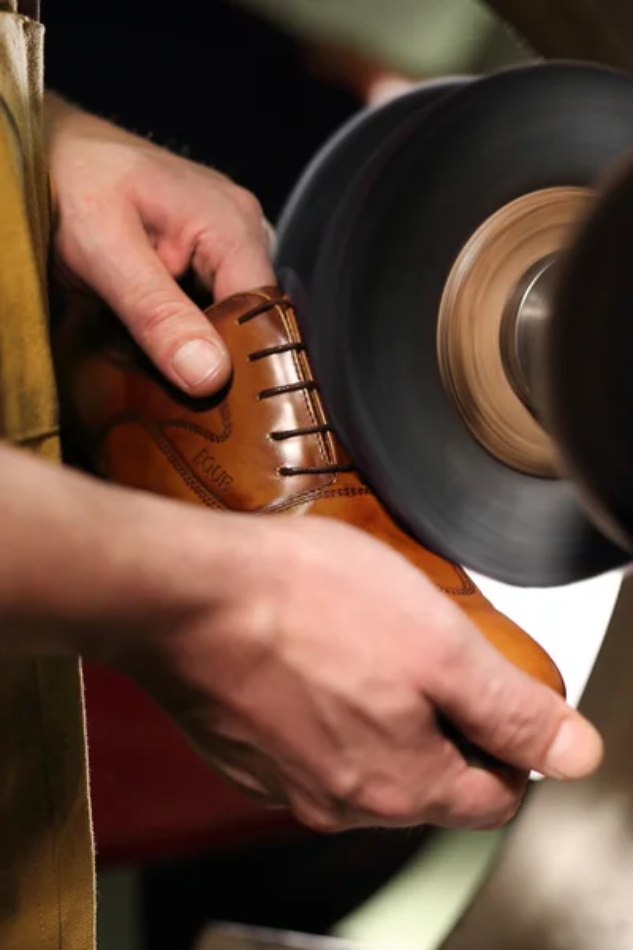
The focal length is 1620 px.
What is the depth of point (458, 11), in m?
0.850
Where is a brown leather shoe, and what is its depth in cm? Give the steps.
Pixel: (239, 440)
Opposite edges: (59, 326), (562, 683)
Span in pixels = √((562 − 59)² + (683 − 326)²) = 617 px
True span ≈ 25.0 cm
Depth = focal length × true span ÷ span in pixels = 1620 × 25.0 ÷ 617 = 65.6 cm
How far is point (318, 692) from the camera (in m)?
0.520
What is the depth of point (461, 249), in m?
0.684
